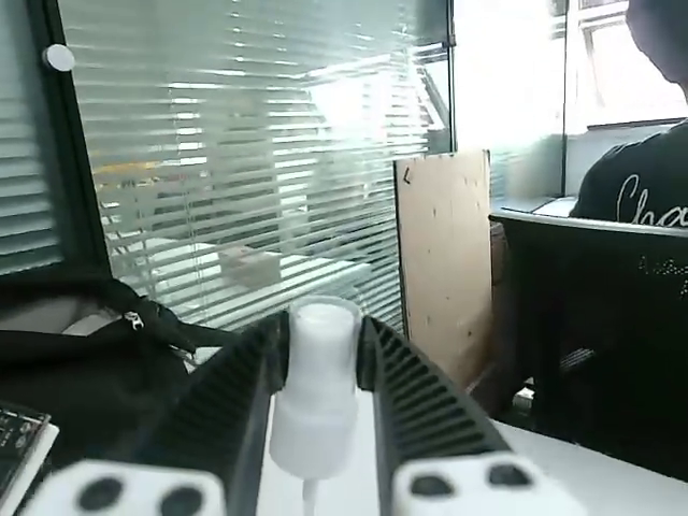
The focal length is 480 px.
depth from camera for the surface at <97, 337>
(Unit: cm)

Somewhere near 52.4 cm.

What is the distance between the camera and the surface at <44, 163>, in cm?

62.2 cm, roughly.

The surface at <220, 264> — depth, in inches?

Close to 33.8 in.

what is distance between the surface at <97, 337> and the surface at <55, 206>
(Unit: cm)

Looks like 22.0 cm.

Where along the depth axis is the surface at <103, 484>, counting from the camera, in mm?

Estimated at 72 mm.

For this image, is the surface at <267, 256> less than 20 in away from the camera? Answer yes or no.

no

